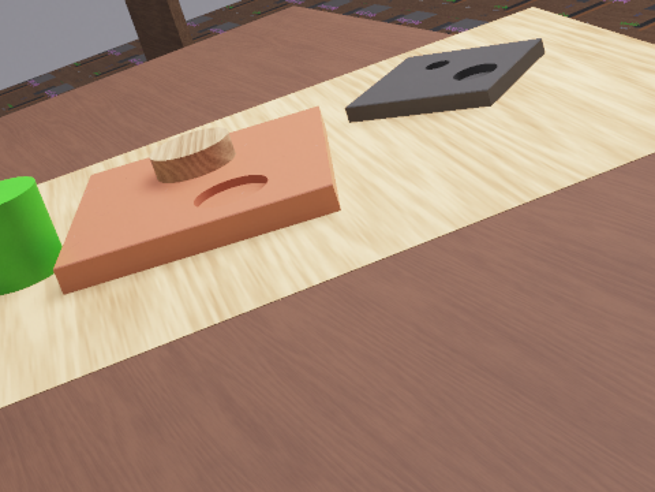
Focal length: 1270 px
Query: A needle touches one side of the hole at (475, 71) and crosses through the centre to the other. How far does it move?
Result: 24mm
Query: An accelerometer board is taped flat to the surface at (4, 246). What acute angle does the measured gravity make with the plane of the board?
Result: 0 degrees
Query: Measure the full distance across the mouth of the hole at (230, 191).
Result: 35mm
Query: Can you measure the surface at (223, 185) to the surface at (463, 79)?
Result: 150mm
